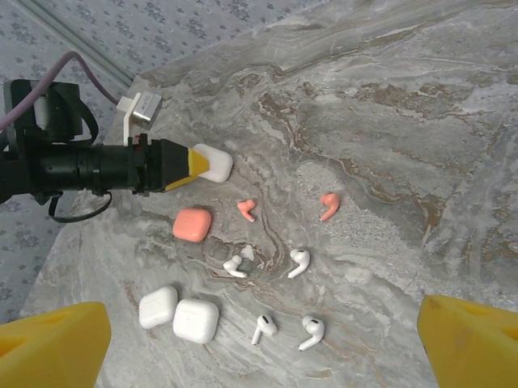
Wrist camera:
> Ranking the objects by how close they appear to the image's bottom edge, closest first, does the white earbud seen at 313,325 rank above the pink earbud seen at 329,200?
yes
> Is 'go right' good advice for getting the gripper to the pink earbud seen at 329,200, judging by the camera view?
yes
